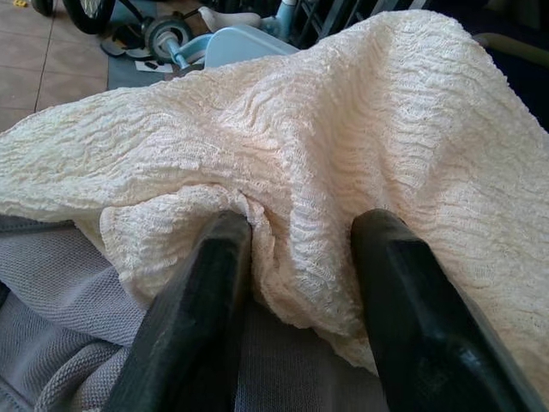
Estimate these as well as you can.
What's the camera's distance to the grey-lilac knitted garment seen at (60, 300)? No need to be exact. 4 in
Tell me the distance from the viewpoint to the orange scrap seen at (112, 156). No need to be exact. not visible
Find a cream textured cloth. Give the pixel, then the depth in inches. (343, 138), 4 in
